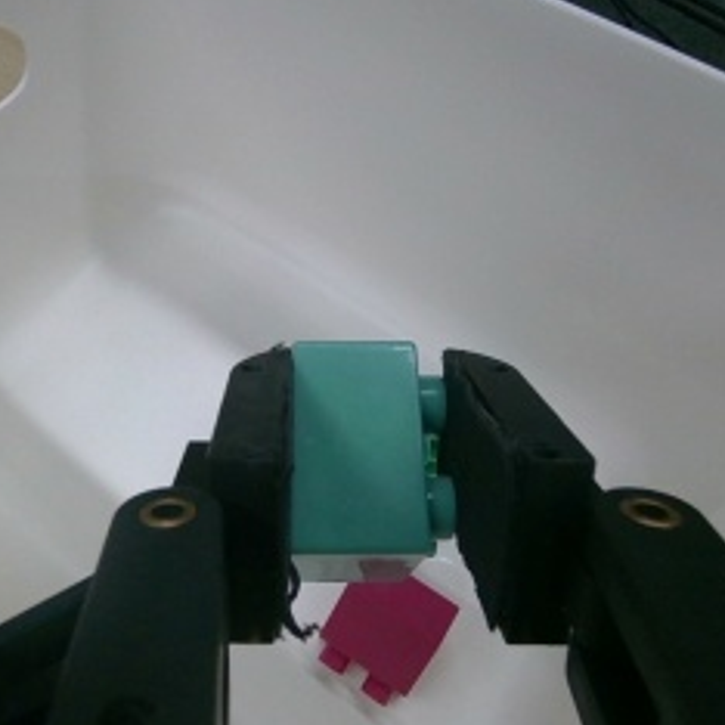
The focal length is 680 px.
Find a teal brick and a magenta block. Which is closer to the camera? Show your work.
Teal brick: pixel (360, 460), depth ≈ 9.5 cm
Magenta block: pixel (388, 636), depth ≈ 20.4 cm
Depths: 9.5 < 20.4
Closer: teal brick
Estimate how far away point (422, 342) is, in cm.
26.9
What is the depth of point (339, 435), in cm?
9.7
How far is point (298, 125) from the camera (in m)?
0.235
